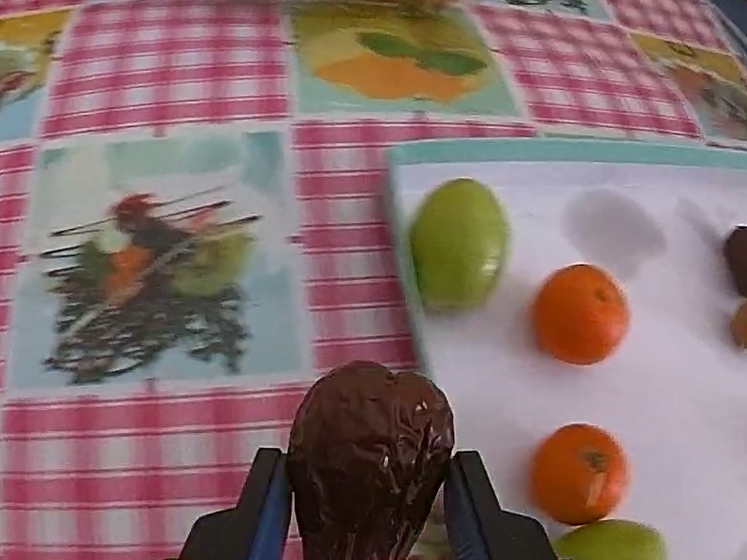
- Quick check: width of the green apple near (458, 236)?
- Something like 3.7 cm.
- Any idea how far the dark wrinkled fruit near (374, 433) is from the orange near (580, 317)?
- Close to 12.5 cm.
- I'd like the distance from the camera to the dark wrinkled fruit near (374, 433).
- It's about 10.7 cm away.
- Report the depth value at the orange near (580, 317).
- Roughly 20.3 cm from the viewpoint.
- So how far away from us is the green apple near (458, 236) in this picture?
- 20.4 cm.
